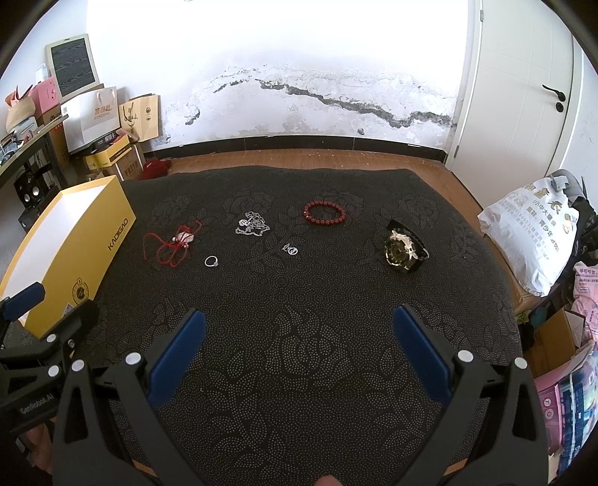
Which is nearer in depth, pixel (416, 300) or pixel (284, 134)?
Answer: Pixel (416, 300)
the depth at pixel (277, 198)?
Answer: 41.8 cm
Looking at this photo, what's the depth of pixel (404, 301)?
Answer: 27.2 cm
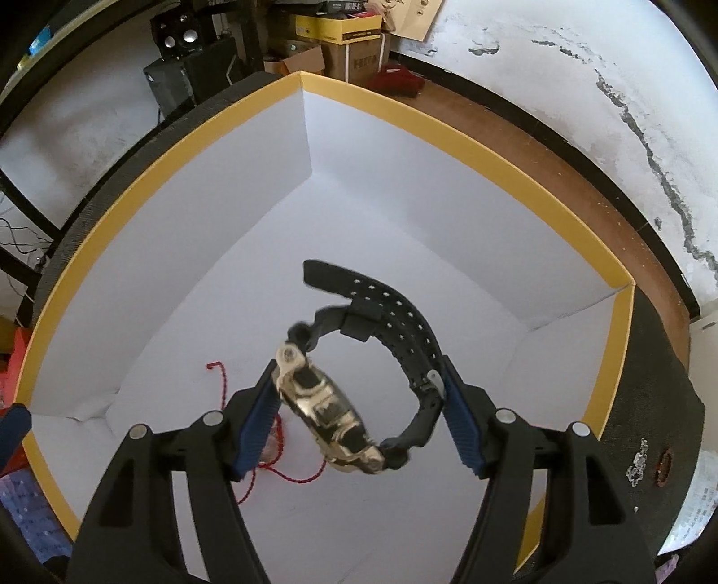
Which is nearer in depth, pixel (400, 459) or pixel (382, 245)?
Answer: Pixel (400, 459)
the depth at pixel (311, 172)?
Answer: 23.1 cm
Looking at this photo, what's the depth of pixel (356, 253)?
Answer: 20.9 cm
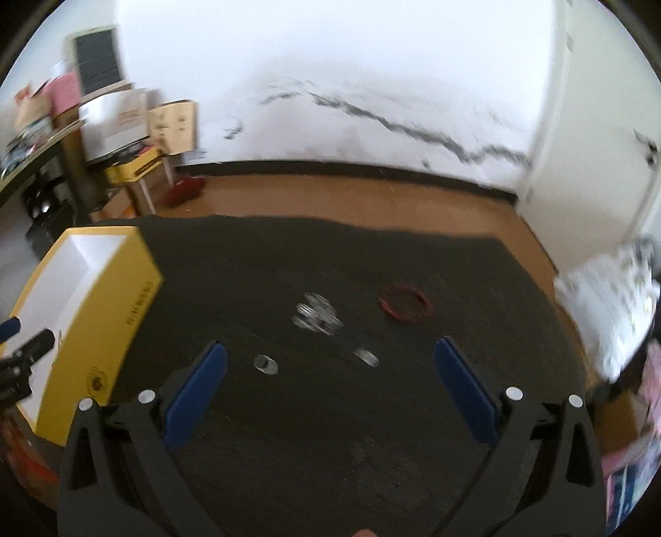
Which is nearer in depth, pixel (249, 84) or pixel (263, 142)?
Answer: Pixel (249, 84)
the depth at pixel (392, 134)?
Answer: 132.8 cm
Looking at this photo, what's the depth of pixel (498, 274)?
Answer: 38.7 cm
